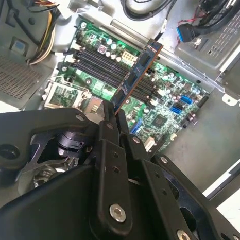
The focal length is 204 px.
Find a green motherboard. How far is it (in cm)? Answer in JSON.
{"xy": [171, 100], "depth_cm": 35.3}
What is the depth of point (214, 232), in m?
0.08
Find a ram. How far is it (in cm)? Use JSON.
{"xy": [138, 74], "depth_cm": 14.4}
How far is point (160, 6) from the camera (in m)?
0.28
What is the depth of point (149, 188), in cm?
8.1
